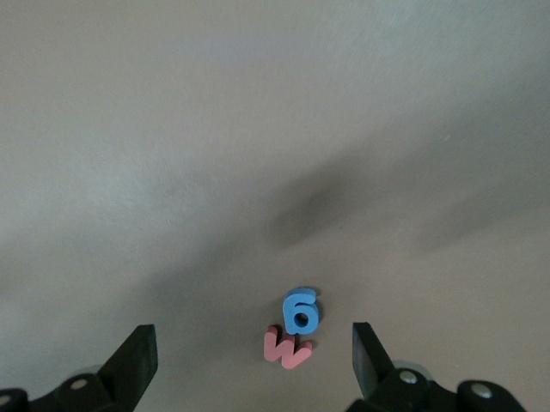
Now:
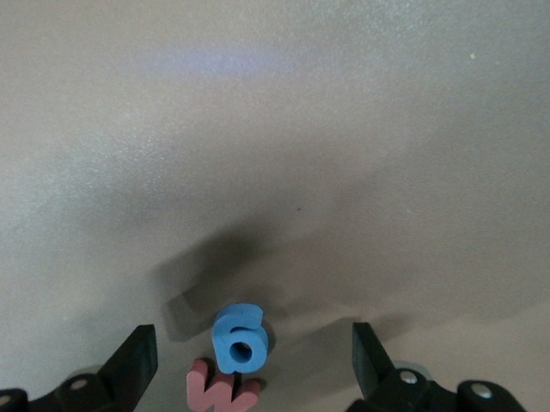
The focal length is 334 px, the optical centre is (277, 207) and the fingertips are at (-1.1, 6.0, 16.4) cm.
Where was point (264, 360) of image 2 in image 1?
[316, 326]
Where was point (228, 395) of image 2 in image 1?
[291, 349]
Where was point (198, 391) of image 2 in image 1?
[272, 346]
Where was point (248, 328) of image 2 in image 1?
[307, 303]
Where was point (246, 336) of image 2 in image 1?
[305, 308]
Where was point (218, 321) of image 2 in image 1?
[287, 298]
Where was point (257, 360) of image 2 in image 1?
[312, 325]
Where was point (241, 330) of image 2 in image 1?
[302, 304]
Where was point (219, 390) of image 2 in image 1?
[285, 346]
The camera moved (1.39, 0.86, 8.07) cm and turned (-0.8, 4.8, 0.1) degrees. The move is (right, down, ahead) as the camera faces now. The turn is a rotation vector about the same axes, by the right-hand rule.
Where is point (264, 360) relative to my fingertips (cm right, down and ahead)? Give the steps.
In image 1: (316, 326)
Lens distortion: small
With the camera's turn undone = (316, 326) rotated by (0.8, -4.8, -0.1) degrees = (288, 320)
Shift in y = 320 - 360 = -40 px
Pixels from centre = 320 - 207 = 113 px
Depth = (focal length × move down - pixels from centre × move ahead) / shift = (334 × 0.86 - 113 × 8.07) / (-40) = (287.24 - 911.91) / (-40) = -624.67 / (-40) = 15.6 cm
Right of the camera = (x - centre x) × depth / focal length = (264 - 277) × 15.6 / 334 = -0.6 cm
Down from the camera = (y - centre y) × depth / focal length = (360 - 207) × 15.6 / 334 = 7.1 cm
From the fingertips = (right, down, depth) - fingertips = (-0.6, 7.1, 15.6) - (-1.1, 6.0, 16.4) = (0.5, 1.1, -0.8) cm
Between the fingers? maybe
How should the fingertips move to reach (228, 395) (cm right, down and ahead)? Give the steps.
In image 1: (291, 349)
Lens distortion: small
With the camera's turn undone = (291, 349) rotated by (0.8, -4.8, -0.1) degrees = (263, 344)
Shift in y = 344 - 395 = -51 px
Pixels from centre = 344 - 207 = 137 px
Depth = (focal length × move down - pixels from centre × move ahead) / shift = (334 × 0.86 - 137 × 8.07) / (-51) = (287.24 - 1105.59) / (-51) = -818.35 / (-51) = 16.0 cm
Right of the camera = (x - centre x) × depth / focal length = (228 - 277) × 16.0 / 334 = -2.3 cm
Down from the camera = (y - centre y) × depth / focal length = (395 - 207) × 16.0 / 334 = 9.0 cm
From the fingertips = (right, down, depth) - fingertips = (-2.3, 9.0, 16.0) - (-1.1, 6.0, 16.4) = (-1.2, 3.0, -0.4) cm
Between the fingers? no
